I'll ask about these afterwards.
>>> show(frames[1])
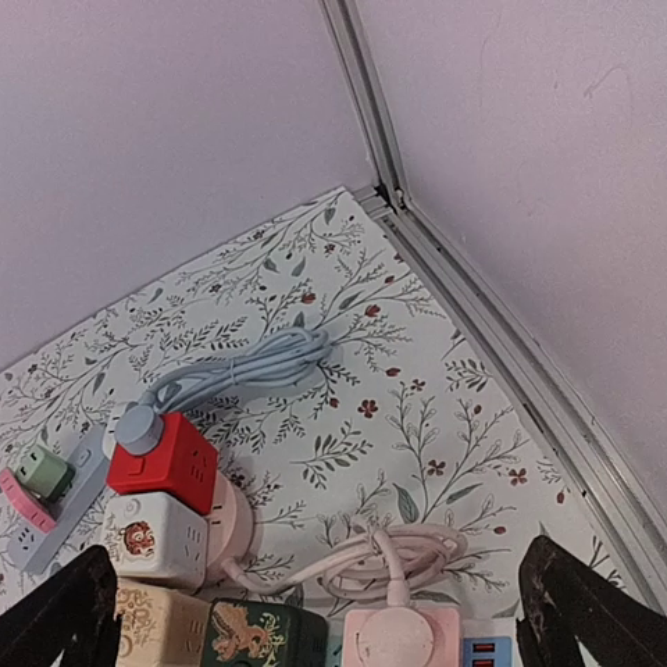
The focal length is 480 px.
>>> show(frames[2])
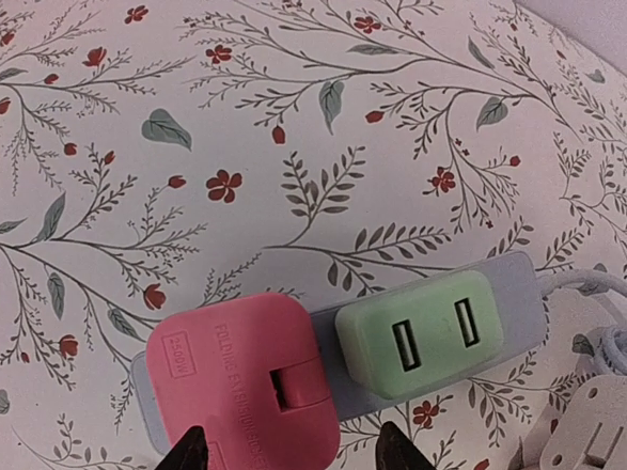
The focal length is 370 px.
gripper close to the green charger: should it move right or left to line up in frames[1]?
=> left
